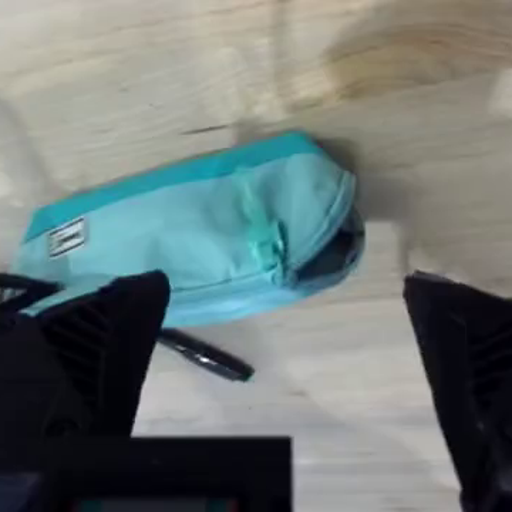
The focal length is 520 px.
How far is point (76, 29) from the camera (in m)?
0.322
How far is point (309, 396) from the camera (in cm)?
40.3
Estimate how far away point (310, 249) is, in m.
0.262
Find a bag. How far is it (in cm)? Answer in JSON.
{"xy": [238, 219], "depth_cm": 28.5}
